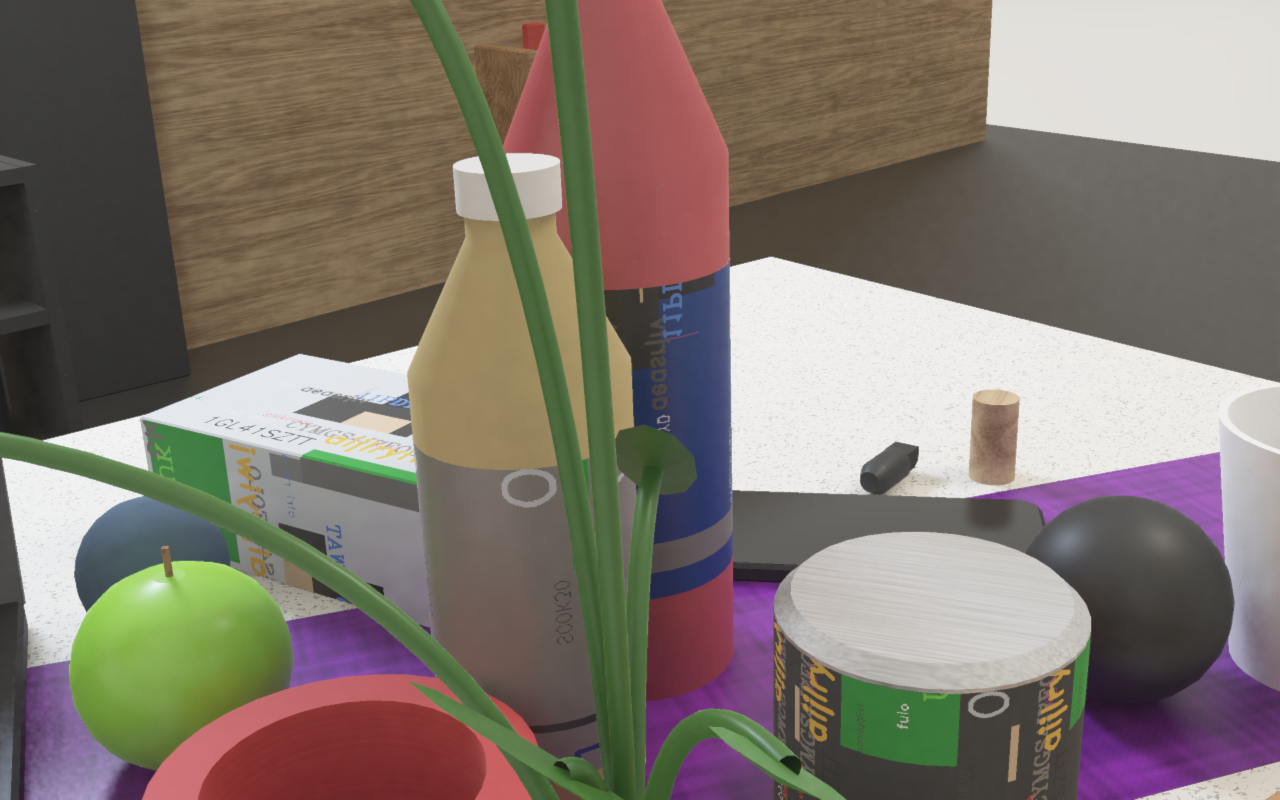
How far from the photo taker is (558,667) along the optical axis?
418mm

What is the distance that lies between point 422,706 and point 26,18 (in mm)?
2677

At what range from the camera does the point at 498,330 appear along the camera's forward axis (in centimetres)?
39.1

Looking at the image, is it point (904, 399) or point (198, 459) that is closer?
point (198, 459)

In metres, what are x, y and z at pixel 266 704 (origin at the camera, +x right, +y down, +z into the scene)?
(-0.109, 0.089, 0.416)

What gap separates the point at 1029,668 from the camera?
309 millimetres

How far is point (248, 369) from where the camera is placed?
312.9 centimetres

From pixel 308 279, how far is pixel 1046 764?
3.29 m

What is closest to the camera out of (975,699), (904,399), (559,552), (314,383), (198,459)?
(975,699)

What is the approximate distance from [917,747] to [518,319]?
0.16 meters

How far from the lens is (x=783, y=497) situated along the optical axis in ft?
2.10

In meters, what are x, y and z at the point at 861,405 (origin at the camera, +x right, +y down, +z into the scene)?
(0.120, 0.003, 0.769)

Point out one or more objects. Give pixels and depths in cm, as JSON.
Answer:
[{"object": "ball", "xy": [1141, 594], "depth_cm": 45.1}, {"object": "plug", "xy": [889, 467], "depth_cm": 65.3}]

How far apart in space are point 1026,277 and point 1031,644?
344.9cm

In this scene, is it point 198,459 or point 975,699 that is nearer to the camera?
point 975,699

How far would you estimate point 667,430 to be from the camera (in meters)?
0.47

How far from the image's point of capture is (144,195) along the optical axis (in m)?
2.94

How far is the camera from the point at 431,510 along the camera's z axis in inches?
16.30
